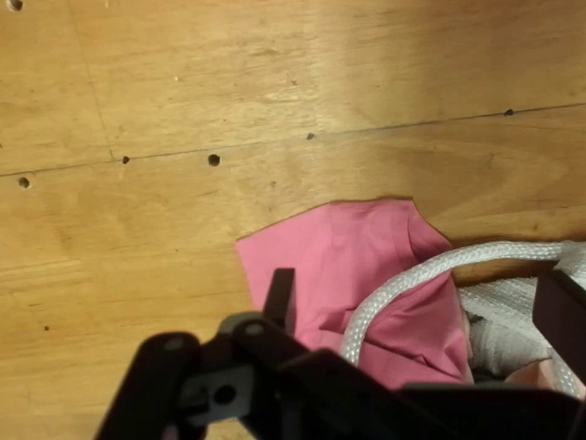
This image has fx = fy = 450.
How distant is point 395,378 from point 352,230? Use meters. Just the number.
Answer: 0.112
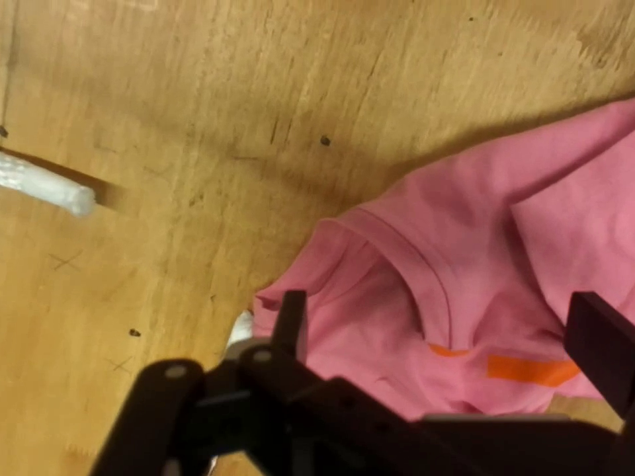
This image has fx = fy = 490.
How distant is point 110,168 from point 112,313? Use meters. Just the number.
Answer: 0.077
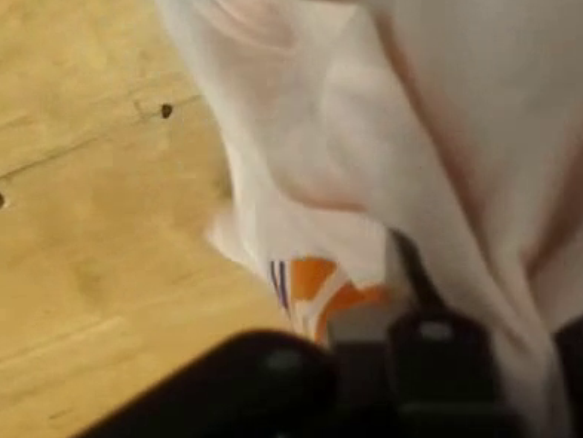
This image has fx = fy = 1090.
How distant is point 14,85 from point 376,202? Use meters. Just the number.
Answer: 0.315
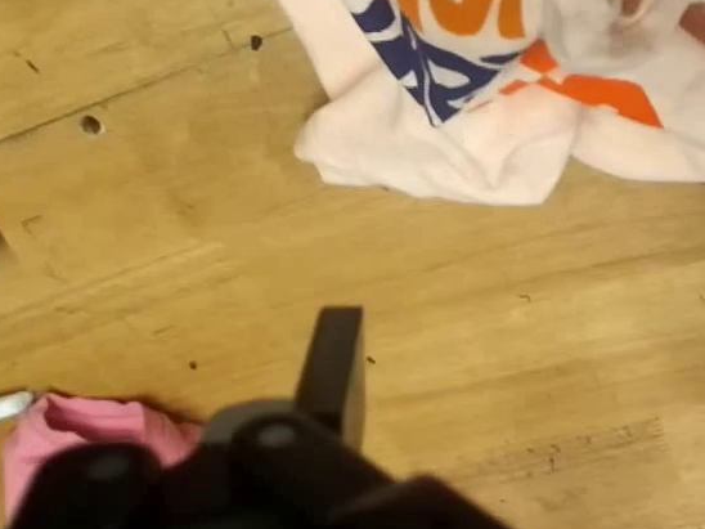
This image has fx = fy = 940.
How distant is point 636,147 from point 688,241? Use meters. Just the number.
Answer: 0.059
